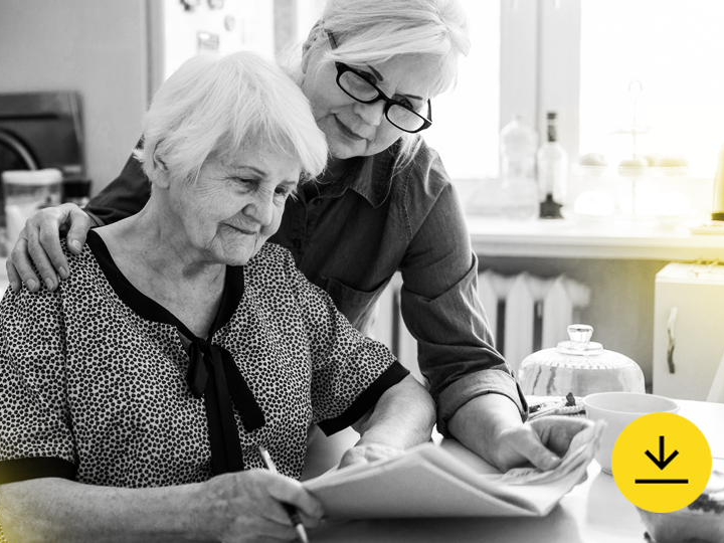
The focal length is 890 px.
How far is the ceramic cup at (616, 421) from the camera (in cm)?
113.1
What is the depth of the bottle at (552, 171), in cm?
295.3
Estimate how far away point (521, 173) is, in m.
2.96
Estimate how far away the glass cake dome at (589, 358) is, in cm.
144.2
